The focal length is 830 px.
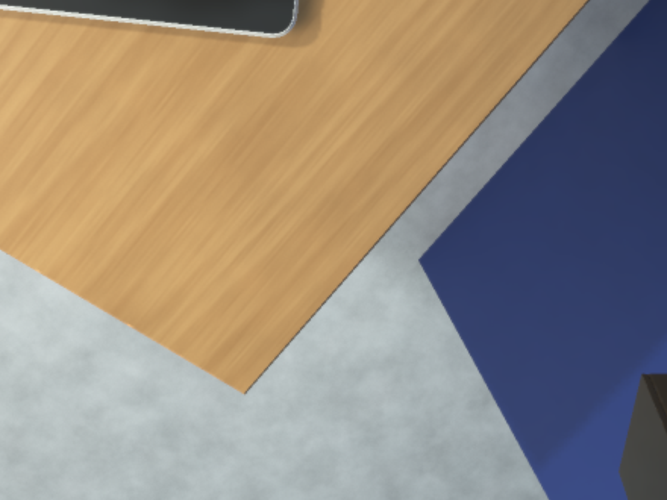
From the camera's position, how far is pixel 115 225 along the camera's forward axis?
396 mm

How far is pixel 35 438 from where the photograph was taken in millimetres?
1149

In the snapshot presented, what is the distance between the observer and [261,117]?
1.260 feet

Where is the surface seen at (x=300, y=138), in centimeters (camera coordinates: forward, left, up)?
(39.1, 1.5, 5.3)

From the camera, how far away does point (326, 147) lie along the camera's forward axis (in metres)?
0.39

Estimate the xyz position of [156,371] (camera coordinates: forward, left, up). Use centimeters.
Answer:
(113.3, 23.5, -16.2)

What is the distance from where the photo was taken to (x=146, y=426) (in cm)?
116.5

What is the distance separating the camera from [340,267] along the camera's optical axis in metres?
0.42

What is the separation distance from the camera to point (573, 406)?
2.374 ft

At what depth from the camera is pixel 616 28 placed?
1.02 metres

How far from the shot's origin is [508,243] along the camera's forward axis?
959mm
